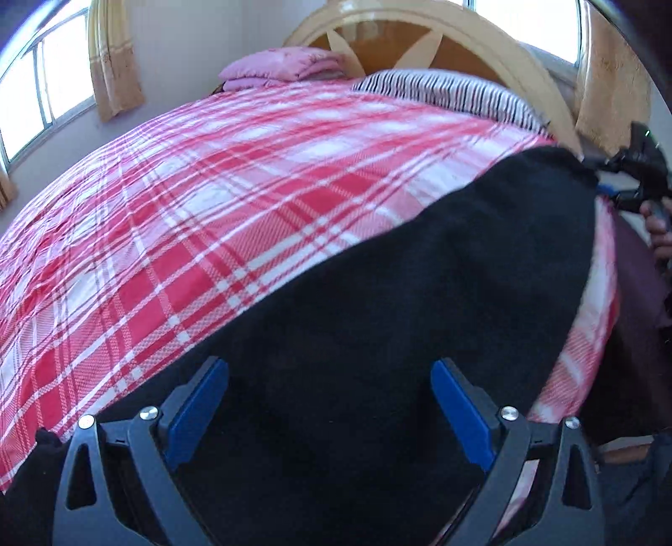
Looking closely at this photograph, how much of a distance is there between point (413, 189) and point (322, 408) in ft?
0.610

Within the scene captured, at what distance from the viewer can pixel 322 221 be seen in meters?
0.190

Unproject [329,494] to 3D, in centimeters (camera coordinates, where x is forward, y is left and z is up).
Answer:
(8.1, -0.1, -8.6)

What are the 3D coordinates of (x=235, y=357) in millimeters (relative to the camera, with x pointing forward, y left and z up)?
(116, 45, -34)

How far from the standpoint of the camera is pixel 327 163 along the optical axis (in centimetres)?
25.8

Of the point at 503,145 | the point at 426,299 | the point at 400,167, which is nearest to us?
the point at 426,299

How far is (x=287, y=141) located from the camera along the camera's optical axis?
1.076 ft

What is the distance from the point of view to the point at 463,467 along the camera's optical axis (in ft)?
0.268

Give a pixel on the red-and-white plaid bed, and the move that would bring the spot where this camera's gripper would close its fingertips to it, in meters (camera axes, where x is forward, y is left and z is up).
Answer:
(210, 210), offset (0.084, 0.109, 0.105)

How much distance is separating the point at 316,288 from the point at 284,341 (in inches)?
1.31

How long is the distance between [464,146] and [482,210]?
173 mm

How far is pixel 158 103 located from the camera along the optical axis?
1.258 m

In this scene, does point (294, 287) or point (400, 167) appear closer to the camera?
point (294, 287)

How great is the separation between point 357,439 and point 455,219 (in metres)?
0.149

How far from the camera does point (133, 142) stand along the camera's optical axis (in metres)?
0.535

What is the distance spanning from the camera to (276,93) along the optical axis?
2.220 feet

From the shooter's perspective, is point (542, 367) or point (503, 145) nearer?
point (542, 367)

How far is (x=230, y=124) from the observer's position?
1.424ft
